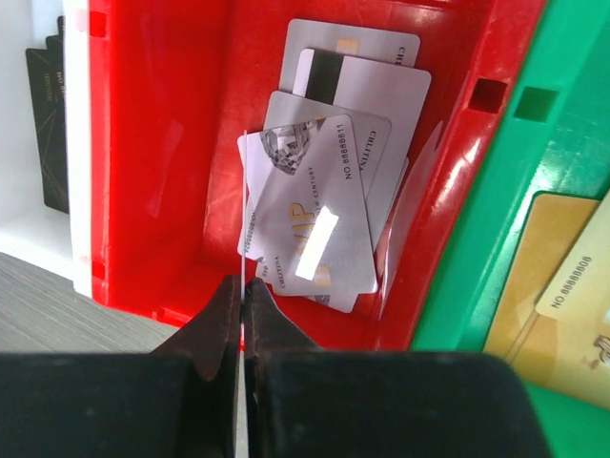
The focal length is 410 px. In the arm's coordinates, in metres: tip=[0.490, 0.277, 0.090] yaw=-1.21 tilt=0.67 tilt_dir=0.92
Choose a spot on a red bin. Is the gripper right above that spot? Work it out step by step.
Red bin: pixel (155, 143)
Going straight down, the gripper lands at: (290, 234)
Offset right in the image ≈ -0.043 m
Offset up in the image ≈ 0.046 m
Image right, in the arm's axes = (cos(yaw), sin(yaw)) = (cos(-1.21), sin(-1.21)) = (0.353, -0.936)
Image up, in the arm's axes = (-sin(yaw), cos(yaw)) = (0.936, 0.353)
Move = offset right * image right + offset up * image up = -0.043 * (0.353, -0.936) + 0.046 * (0.936, 0.353) = (0.028, 0.056) m
Target = tip + move = (0.490, 0.277) + (0.028, 0.056) = (0.518, 0.333) m
Length of the move = sqrt(0.028^2 + 0.056^2) = 0.063 m
Lined up (within 0.02 m)? 0.063 >= 0.02, so no
